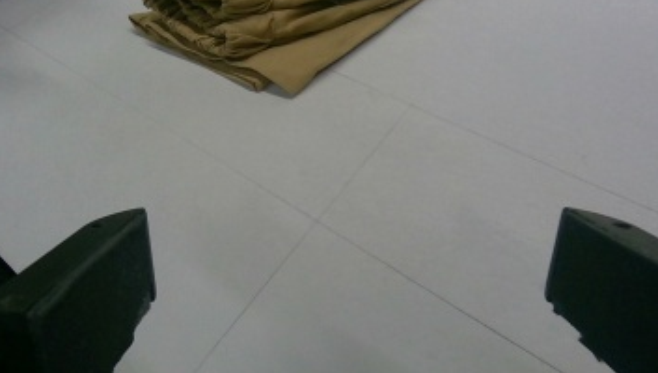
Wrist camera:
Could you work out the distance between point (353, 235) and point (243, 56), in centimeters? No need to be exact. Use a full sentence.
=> The segment joining point (353, 235) and point (243, 56) has a length of 14 centimeters.
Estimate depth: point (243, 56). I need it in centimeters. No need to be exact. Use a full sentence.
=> From the lens, point (243, 56) is about 26 centimeters away.
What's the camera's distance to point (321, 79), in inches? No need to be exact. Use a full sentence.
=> The estimated depth of point (321, 79) from the camera is 10 inches.
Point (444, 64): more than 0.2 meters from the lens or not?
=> yes
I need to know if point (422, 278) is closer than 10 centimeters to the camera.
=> no
